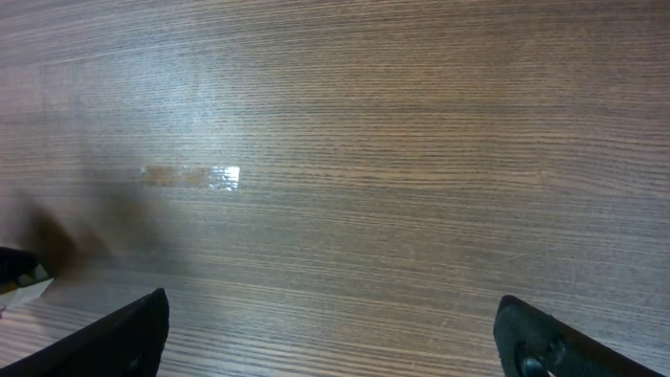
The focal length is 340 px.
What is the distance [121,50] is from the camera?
0.279 metres

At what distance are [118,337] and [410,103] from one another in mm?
208

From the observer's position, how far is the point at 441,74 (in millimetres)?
226

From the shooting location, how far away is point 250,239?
26.6 centimetres

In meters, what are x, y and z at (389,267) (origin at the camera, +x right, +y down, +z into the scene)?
(0.042, 0.057, 0.243)

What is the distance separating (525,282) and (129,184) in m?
0.314

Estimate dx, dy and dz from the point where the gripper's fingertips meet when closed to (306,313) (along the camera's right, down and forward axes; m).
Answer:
(-0.020, 0.062, 0.166)

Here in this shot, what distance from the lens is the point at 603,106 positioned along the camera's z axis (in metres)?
0.207

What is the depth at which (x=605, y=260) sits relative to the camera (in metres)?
0.213

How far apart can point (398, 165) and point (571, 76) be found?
0.119 meters

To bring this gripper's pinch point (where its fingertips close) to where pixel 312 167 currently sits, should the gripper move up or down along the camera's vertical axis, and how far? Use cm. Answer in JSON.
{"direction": "up", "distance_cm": 5.0}

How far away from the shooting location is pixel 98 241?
0.299 meters

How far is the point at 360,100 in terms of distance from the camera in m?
0.239

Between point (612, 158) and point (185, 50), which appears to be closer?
point (612, 158)

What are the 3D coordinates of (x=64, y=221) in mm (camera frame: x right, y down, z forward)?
(-244, 31, 306)

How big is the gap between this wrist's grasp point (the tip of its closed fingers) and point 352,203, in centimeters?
15.4

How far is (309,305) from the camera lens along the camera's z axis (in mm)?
259

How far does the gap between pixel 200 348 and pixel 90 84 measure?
0.801 feet

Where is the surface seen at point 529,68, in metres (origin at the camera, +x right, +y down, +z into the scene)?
(0.125, -0.076, 0.214)

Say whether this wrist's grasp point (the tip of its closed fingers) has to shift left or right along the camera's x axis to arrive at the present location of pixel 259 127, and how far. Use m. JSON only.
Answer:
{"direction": "left", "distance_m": 0.055}

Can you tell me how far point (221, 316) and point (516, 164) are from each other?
0.250 meters

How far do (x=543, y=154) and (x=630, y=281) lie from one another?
9.5 cm

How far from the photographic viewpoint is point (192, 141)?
271 millimetres

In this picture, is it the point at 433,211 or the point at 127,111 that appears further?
the point at 127,111
